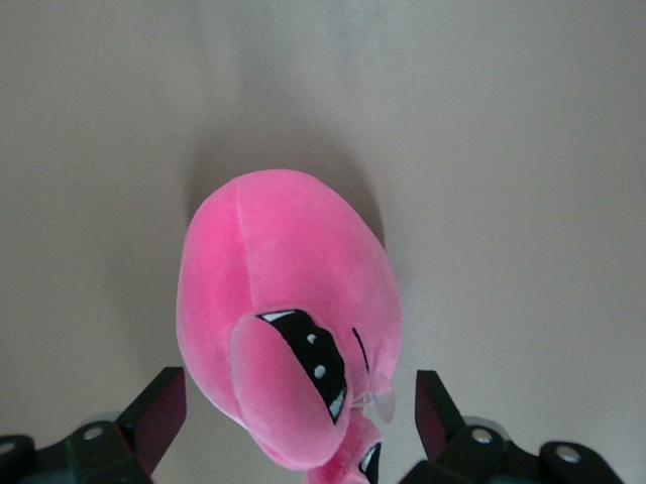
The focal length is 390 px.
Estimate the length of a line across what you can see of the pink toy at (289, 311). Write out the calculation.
True span ≈ 15.5 cm
Edges: (271, 459), (306, 175)
Span in pixels = √((306 − 271)² + (459 − 175)²) = 286 px
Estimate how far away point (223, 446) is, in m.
0.36
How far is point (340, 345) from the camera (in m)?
0.20
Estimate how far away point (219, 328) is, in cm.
19.1
